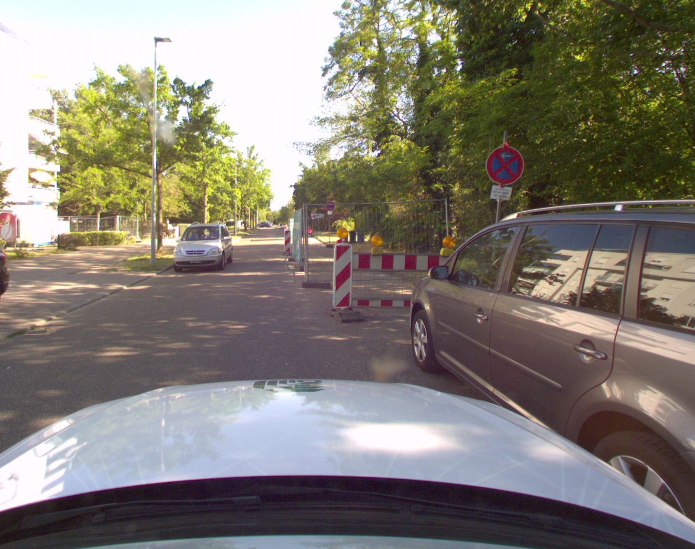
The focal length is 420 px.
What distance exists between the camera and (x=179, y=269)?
13987mm

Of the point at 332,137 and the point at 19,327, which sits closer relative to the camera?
the point at 19,327

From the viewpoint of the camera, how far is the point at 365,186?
53.3 ft

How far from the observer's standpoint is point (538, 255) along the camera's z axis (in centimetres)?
296

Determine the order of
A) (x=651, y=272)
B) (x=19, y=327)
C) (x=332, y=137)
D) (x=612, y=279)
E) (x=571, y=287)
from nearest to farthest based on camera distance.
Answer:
(x=651, y=272) → (x=612, y=279) → (x=571, y=287) → (x=19, y=327) → (x=332, y=137)

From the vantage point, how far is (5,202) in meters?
14.1

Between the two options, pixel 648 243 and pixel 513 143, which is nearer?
pixel 648 243

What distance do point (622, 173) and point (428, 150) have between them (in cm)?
908

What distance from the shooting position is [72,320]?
260 inches

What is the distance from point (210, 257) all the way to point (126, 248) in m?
12.6

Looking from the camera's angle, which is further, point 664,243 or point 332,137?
point 332,137

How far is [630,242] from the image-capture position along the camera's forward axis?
90.3 inches

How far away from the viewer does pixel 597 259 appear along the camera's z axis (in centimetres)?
245

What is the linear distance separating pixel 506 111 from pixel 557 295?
244 inches

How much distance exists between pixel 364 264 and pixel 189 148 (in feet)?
53.3

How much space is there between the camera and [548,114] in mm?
6987

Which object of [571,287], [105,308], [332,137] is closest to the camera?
[571,287]

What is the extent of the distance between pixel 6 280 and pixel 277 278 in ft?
20.7

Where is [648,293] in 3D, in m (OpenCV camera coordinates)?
(1.30, 0.06, 2.12)

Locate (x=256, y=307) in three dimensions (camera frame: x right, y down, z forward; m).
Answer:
(-1.74, 0.59, 7.72)

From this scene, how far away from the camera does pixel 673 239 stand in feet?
6.65

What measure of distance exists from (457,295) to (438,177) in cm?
1255

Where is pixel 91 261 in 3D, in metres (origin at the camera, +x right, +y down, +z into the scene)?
(-10.18, -0.43, 15.33)
